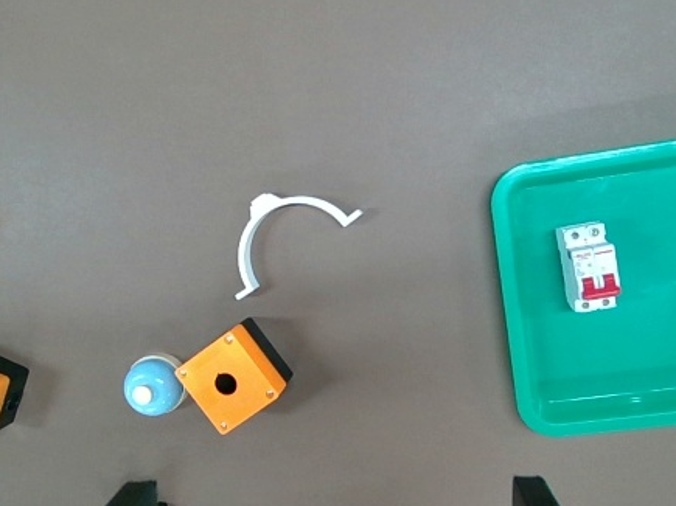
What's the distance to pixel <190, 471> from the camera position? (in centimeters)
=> 65.8
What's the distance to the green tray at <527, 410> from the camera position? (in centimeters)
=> 56.2
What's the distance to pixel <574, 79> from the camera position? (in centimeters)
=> 54.1
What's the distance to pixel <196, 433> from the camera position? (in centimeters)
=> 65.1
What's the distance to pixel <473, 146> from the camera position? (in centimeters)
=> 56.4
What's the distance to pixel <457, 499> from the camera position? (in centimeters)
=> 61.1
